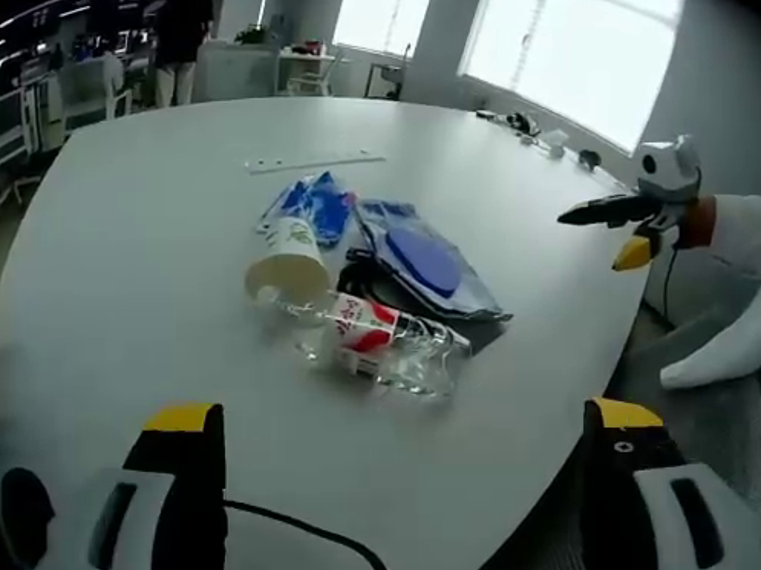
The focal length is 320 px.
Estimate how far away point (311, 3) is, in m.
3.81
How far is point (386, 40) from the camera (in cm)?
315.2
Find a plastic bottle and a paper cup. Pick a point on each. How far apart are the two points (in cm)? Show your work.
Plastic bottle: at (409, 353), depth: about 23.8 cm
Paper cup: at (293, 267), depth: about 25.7 cm
Offset in the image plane: about 11.6 cm
Depth offset = 25.7 - 23.8 = 1.9 cm
Straight-line distance = sqrt(offset in the image plane^2 + depth offset^2) = sqrt(11.6^2 + 1.9^2) = 11.8 cm
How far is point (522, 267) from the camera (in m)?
0.46
